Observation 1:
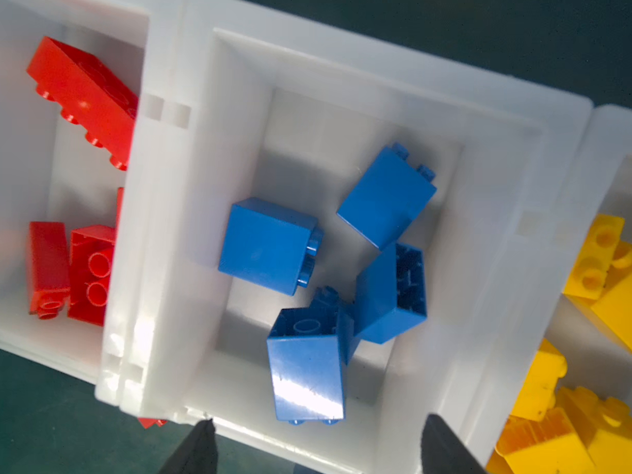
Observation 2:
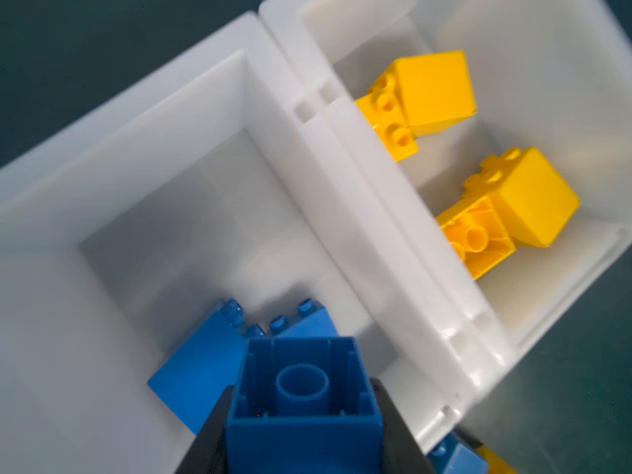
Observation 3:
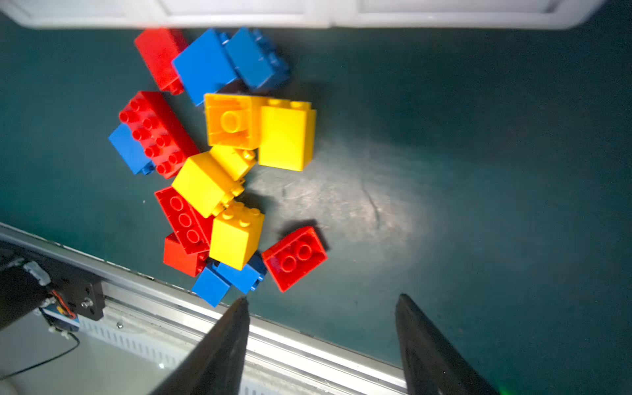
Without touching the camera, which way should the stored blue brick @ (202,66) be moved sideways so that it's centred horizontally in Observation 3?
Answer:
right
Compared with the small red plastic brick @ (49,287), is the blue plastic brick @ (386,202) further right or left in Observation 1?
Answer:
right
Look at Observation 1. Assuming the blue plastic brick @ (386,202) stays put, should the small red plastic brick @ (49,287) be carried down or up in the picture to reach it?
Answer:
up
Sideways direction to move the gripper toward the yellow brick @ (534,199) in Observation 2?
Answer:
right
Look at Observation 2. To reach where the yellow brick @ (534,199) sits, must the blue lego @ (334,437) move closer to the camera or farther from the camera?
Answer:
farther
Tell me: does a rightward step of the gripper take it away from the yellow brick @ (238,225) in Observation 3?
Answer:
Yes.
